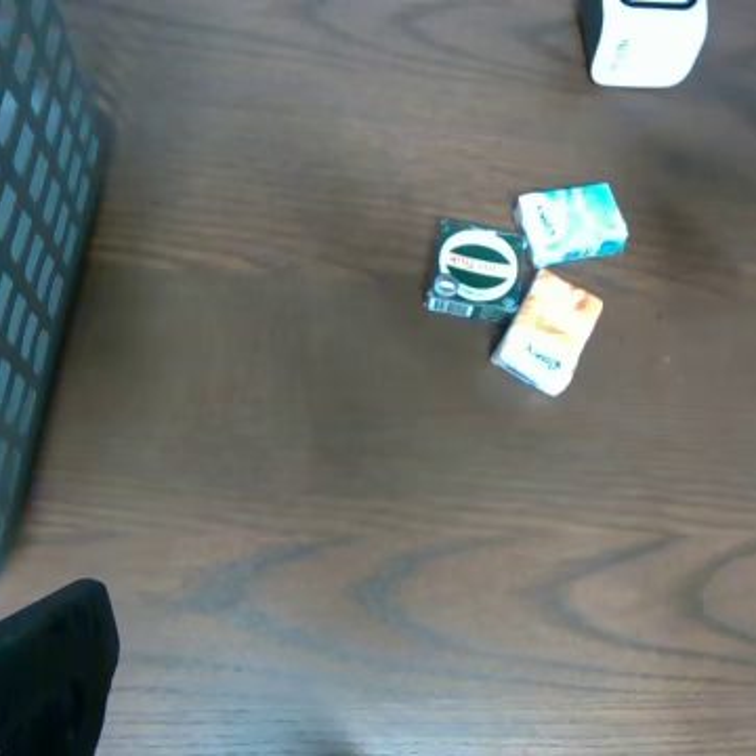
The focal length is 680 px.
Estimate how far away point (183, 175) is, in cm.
49.9
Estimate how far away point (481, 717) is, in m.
0.404
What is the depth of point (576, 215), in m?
0.495
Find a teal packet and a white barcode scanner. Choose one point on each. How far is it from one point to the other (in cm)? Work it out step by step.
Teal packet: at (473, 292), depth ≈ 47.2 cm
White barcode scanner: at (641, 32), depth ≈ 53.7 cm
Difference in the image plane ≈ 25.5 cm
Depth difference = 53.7 − 47.2 = 6.5 cm
Distance = √(difference in the image plane² + depth difference²) = √(25.5² + 6.5²) = 26.3 cm
